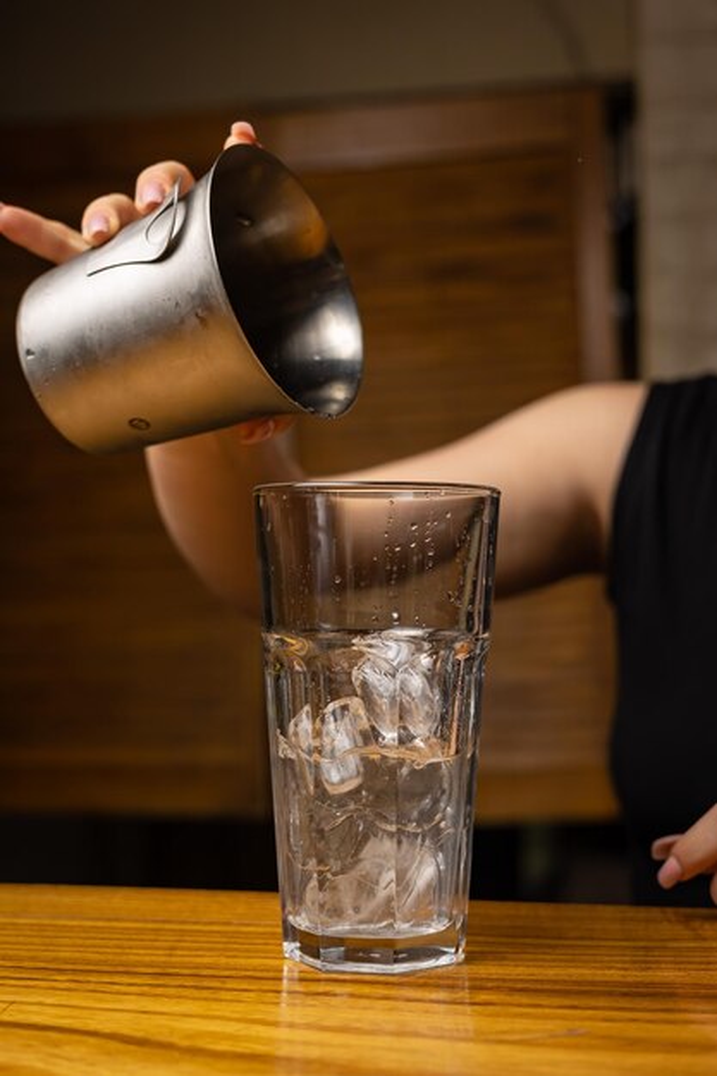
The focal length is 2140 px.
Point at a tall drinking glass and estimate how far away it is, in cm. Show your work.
Location: (373, 714)
Opposite edges: (373, 968), (377, 483)
Span in pixels = √((377 − 373)² + (968 − 483)²) = 485 px
Physical span ≈ 14.4 cm
Distance = focal length × physical span / span in pixels = 2140 × 14.4 / 485 = 63.5 cm
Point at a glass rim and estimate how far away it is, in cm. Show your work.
Location: (379, 487)
Opposite edges: (255, 487), (499, 490)
Span in pixels = √((499 − 255)² + (490 − 487)²) = 244 px
Physical span ≈ 7.2 cm
Distance = focal length × physical span / span in pixels = 2140 × 7.2 / 244 = 63.1 cm
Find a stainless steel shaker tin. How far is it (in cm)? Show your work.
Location: (196, 315)
Opposite edges: (31, 384), (341, 260)
Span in pixels = √((341 − 31)² + (384 − 260)²) = 334 px
Physical span ≈ 12.0 cm
Distance = focal length × physical span / span in pixels = 2140 × 12.0 / 334 = 76.9 cm
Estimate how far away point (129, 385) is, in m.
0.756
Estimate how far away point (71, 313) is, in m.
0.767
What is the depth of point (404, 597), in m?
0.626
